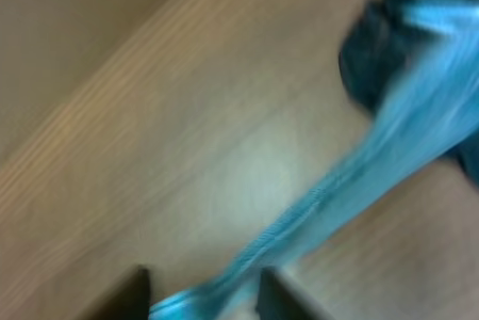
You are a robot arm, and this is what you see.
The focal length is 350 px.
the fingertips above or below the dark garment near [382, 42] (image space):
below
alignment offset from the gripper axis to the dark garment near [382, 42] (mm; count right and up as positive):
147, 40
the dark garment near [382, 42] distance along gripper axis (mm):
227
